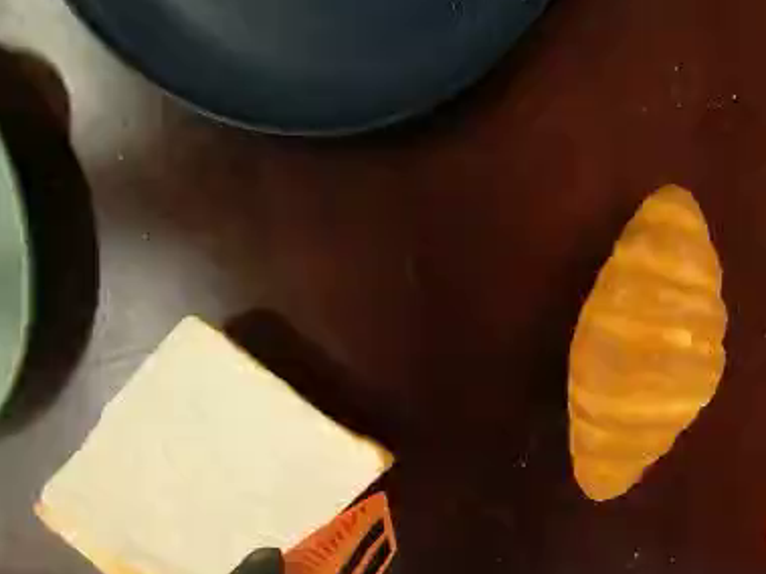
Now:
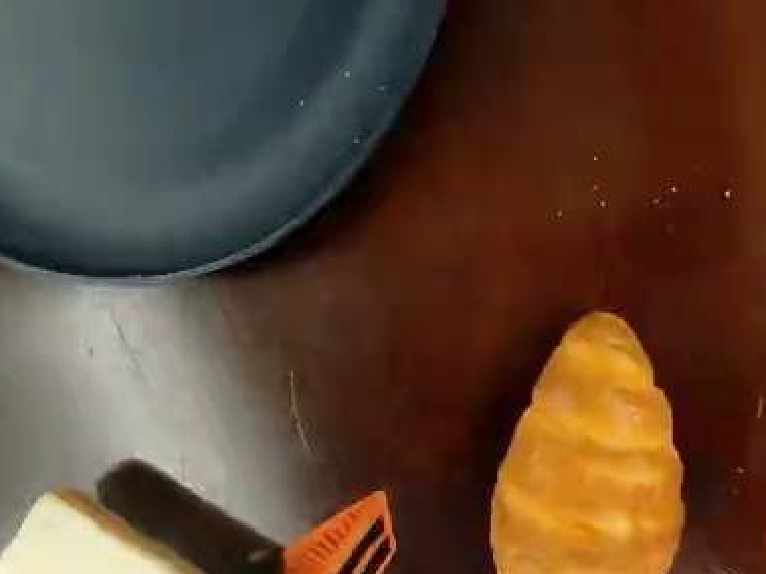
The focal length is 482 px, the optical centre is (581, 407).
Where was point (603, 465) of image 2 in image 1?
[672, 292]
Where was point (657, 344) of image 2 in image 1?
[710, 224]
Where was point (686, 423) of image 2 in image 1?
[727, 292]
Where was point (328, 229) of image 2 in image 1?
[459, 113]
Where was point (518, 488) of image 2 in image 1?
[601, 312]
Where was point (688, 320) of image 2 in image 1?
[735, 205]
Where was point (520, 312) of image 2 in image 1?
[604, 191]
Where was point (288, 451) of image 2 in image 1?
[399, 300]
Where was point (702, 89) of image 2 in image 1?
[759, 24]
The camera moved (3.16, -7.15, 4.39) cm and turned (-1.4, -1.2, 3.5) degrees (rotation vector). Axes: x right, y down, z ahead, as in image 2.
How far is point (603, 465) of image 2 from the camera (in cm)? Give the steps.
In image 1: (672, 292)
Lens distortion: small
With the camera's turn undone = (672, 292) rotated by (1.4, 1.2, -3.5) degrees = (675, 273)
Parallax in y = 273 - 465 = -192 px
Pixels from centre = 273 - 407 = -134 px
Depth = (focal length * move down - pixels from centre * move ahead) / parallax = (482 * (-7.15) - (-134) * 4.39) / (-192) = (-3446.3 - (-588.26)) / (-192) = -2858.04 / (-192) = 14.9 cm
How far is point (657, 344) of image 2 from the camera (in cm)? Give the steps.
In image 1: (710, 224)
Lens distortion: small
With the camera's turn undone = (710, 224) rotated by (1.4, 1.2, -3.5) degrees = (710, 201)
Parallax in y = 201 - 344 = -143 px
Pixels from centre = 201 - 407 = -206 px
Depth = (focal length * move down - pixels from centre * move ahead) / parallax = (482 * (-7.15) - (-206) * 4.39) / (-143) = (-3446.3 - (-904.34)) / (-143) = -2541.96 / (-143) = 17.8 cm
